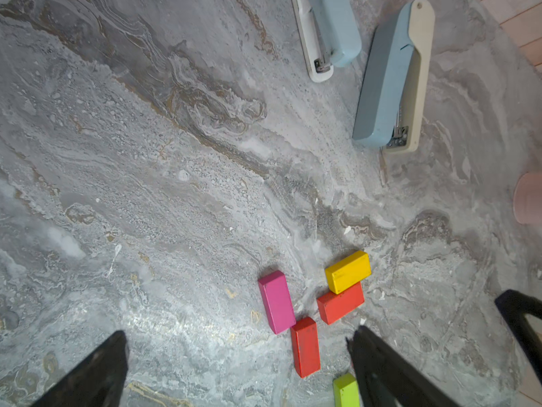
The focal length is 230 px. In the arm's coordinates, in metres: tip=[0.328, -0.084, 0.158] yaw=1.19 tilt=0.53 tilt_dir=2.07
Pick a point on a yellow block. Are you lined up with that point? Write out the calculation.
Yellow block: at (351, 270)
Going straight down, the gripper lands at: (190, 252)
Gap right in the picture ≈ 0.191 m
Gap up in the picture ≈ -0.034 m
Picture right, in the arm's axes = (cos(yaw), sin(yaw)) = (cos(1.19), sin(1.19)) = (0.372, 0.928)
Picture up, in the arm's axes = (-sin(yaw), cos(yaw)) = (-0.928, 0.372)
Move = gap right × picture right + gap up × picture up = 0.191 × (0.372, 0.928) + (-0.034) × (-0.928, 0.372) = (0.103, 0.165) m
Target = tip + move = (0.328, -0.084) + (0.103, 0.165) = (0.431, 0.081) m
Length of the move = √(0.103² + 0.165²) = 0.195 m
Lined up (within 0.02 m)? 0.195 ≥ 0.02, so no
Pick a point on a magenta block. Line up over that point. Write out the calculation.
Magenta block: at (274, 290)
Going straight down, the gripper lands at: (190, 252)
Gap right in the picture ≈ 0.087 m
Gap up in the picture ≈ -0.043 m
Picture right, in the arm's axes = (cos(yaw), sin(yaw)) = (cos(1.19), sin(1.19)) = (0.372, 0.928)
Picture up, in the arm's axes = (-sin(yaw), cos(yaw)) = (-0.928, 0.372)
Move = gap right × picture right + gap up × picture up = 0.087 × (0.372, 0.928) + (-0.043) × (-0.928, 0.372) = (0.072, 0.065) m
Target = tip + move = (0.328, -0.084) + (0.072, 0.065) = (0.400, -0.019) m
Length of the move = √(0.072² + 0.065²) = 0.097 m
Already lined up (within 0.02 m)? 0.097 ≥ 0.02, so no
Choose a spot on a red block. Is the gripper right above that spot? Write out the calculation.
Red block: at (304, 331)
Going straight down, the gripper lands at: (190, 252)
Gap right in the picture ≈ 0.127 m
Gap up in the picture ≈ -0.096 m
Picture right, in the arm's axes = (cos(yaw), sin(yaw)) = (cos(1.19), sin(1.19)) = (0.372, 0.928)
Picture up, in the arm's axes = (-sin(yaw), cos(yaw)) = (-0.928, 0.372)
Move = gap right × picture right + gap up × picture up = 0.127 × (0.372, 0.928) + (-0.096) × (-0.928, 0.372) = (0.136, 0.082) m
Target = tip + move = (0.328, -0.084) + (0.136, 0.082) = (0.464, -0.002) m
Length of the move = √(0.136² + 0.082²) = 0.159 m
Lined up (within 0.02 m)? 0.159 ≥ 0.02, so no
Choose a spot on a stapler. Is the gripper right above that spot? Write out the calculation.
Stapler: at (394, 86)
Going straight down, the gripper lands at: (190, 252)
Gap right in the picture ≈ 0.215 m
Gap up in the picture ≈ 0.163 m
Picture right, in the arm's axes = (cos(yaw), sin(yaw)) = (cos(1.19), sin(1.19)) = (0.372, 0.928)
Picture up, in the arm's axes = (-sin(yaw), cos(yaw)) = (-0.928, 0.372)
Move = gap right × picture right + gap up × picture up = 0.215 × (0.372, 0.928) + 0.163 × (-0.928, 0.372) = (-0.071, 0.260) m
Target = tip + move = (0.328, -0.084) + (-0.071, 0.260) = (0.257, 0.176) m
Length of the move = √((-0.071)² + 0.260²) = 0.270 m
Lined up (within 0.02 m)? 0.270 ≥ 0.02, so no
